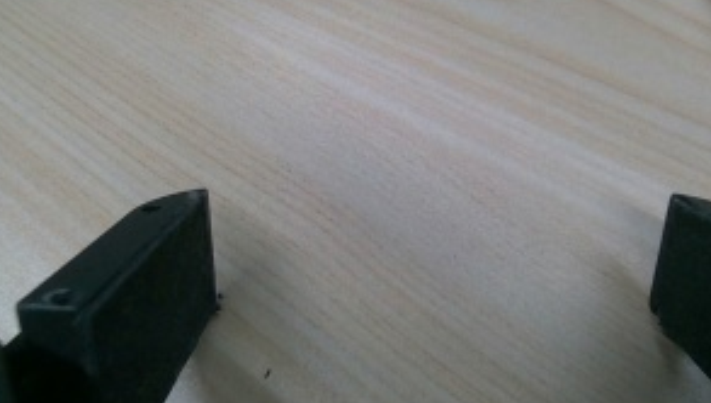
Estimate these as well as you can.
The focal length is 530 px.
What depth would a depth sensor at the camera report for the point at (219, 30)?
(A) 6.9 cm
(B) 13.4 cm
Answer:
(B) 13.4 cm
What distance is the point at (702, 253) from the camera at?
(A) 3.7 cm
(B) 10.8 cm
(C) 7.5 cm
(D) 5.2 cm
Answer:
(C) 7.5 cm
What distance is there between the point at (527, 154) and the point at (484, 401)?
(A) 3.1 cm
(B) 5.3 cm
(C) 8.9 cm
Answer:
(B) 5.3 cm
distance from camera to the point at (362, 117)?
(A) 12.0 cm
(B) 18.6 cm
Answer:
(A) 12.0 cm
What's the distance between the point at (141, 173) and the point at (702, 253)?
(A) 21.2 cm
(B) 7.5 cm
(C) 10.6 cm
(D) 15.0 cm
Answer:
(C) 10.6 cm
